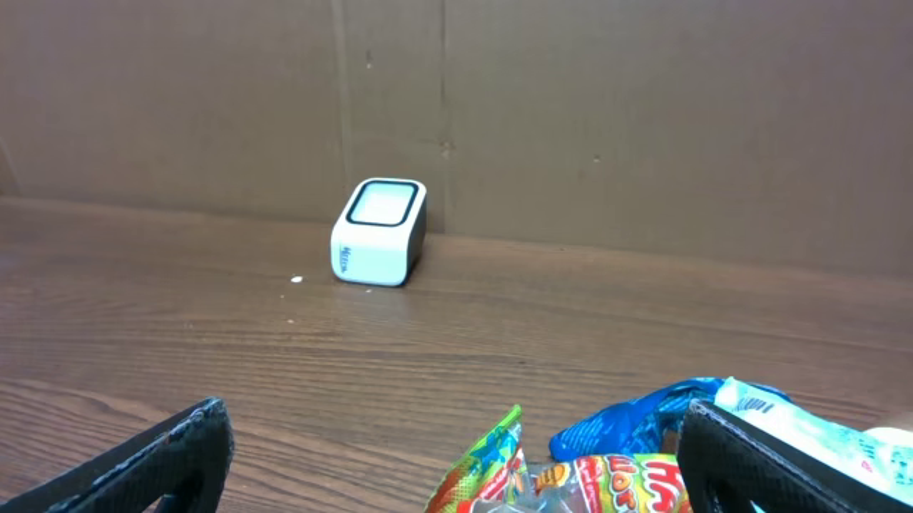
In the direction the gripper is pointing, how far off is the packet at (x=609, y=483), in cm? Reply in plain English.
Answer: It's 10.0 centimetres.
In the image from the wrist camera, what shift lines the gripper up on the packet at (x=609, y=483), in cm? Reply in plain English.
Answer: Go 8.3 centimetres to the right and 14.0 centimetres down.
